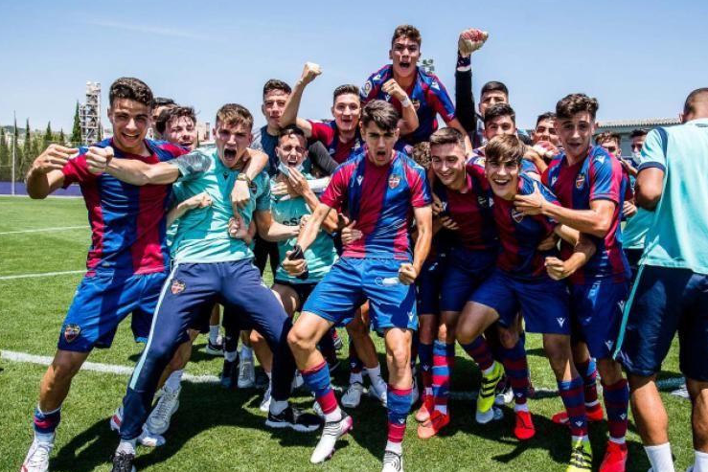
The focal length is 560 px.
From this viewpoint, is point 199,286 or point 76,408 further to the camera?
point 76,408

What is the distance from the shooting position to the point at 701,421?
10.5 ft

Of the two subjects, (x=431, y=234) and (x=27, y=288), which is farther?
(x=27, y=288)

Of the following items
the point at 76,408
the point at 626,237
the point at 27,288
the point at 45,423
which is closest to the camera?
the point at 45,423

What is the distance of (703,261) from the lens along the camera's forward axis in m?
3.15

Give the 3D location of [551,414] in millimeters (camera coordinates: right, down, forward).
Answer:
(1720, 1553, 4725)

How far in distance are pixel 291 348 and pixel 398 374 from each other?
0.79 metres

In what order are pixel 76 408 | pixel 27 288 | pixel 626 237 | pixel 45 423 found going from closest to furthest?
pixel 45 423
pixel 76 408
pixel 626 237
pixel 27 288

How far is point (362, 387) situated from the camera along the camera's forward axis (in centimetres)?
523

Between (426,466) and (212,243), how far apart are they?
2.22m

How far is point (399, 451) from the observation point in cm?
375

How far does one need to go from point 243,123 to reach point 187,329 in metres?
1.57

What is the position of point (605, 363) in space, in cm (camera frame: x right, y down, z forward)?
(177, 90, 380)

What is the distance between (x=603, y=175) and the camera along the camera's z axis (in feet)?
12.2

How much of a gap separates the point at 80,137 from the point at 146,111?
246 ft

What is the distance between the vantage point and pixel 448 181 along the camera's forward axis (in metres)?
4.35

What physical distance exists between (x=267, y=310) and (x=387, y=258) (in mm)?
965

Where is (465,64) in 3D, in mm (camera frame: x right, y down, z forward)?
(1086, -1667, 5433)

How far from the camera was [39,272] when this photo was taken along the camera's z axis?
11433mm

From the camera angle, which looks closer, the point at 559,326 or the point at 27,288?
the point at 559,326

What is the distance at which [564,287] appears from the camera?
4.05m

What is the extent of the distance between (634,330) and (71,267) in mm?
11657

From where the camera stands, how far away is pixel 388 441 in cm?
381
